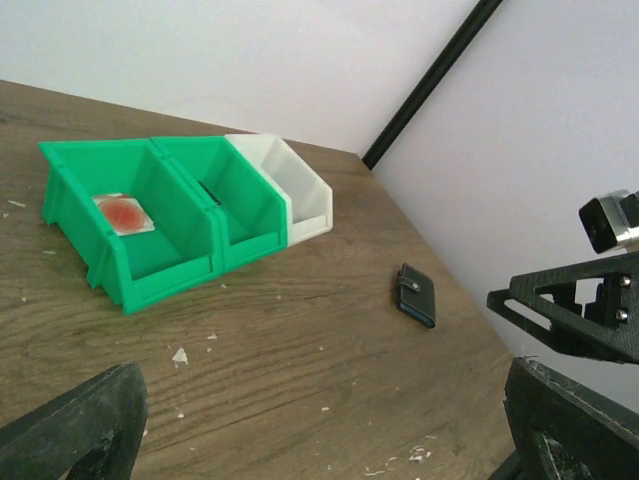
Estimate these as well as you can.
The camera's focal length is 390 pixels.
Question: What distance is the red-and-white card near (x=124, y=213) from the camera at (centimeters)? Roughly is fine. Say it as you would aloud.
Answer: Forty-six centimetres.

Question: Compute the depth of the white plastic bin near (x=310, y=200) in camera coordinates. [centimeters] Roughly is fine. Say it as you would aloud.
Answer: Sixty-four centimetres.

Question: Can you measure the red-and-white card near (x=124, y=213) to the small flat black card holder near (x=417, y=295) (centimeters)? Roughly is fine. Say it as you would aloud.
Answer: Forty-six centimetres.

